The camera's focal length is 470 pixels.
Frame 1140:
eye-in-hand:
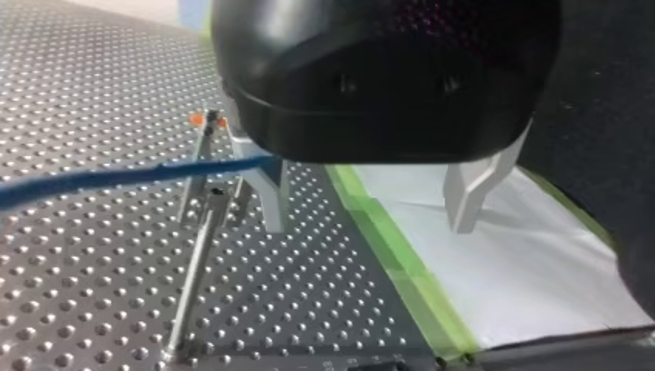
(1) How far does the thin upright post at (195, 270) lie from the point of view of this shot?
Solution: 25.4 centimeters
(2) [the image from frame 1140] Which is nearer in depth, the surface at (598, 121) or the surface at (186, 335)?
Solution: the surface at (186, 335)
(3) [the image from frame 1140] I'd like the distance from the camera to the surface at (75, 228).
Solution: 34.6 centimeters
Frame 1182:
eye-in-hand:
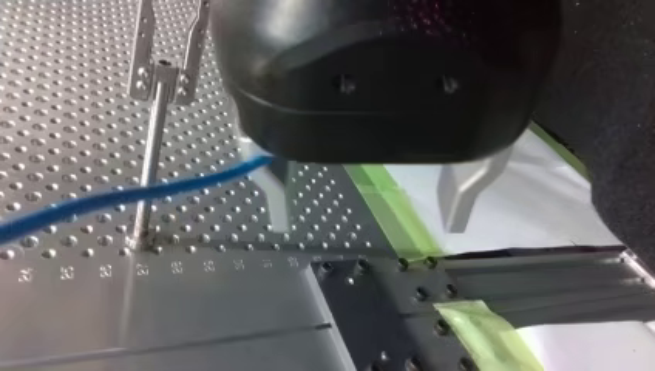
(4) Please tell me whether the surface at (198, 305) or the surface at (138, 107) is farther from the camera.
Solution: the surface at (138, 107)
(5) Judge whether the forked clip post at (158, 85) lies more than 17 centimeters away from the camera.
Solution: yes
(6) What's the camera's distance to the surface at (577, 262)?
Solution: 48.8 centimeters
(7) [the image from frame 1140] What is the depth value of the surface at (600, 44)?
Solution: 70.9 centimeters
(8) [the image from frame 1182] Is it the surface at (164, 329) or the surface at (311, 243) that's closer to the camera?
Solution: the surface at (164, 329)
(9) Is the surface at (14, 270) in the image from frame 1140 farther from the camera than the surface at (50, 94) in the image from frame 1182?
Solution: no
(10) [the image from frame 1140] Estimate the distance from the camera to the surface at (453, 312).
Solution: 41.7 centimeters
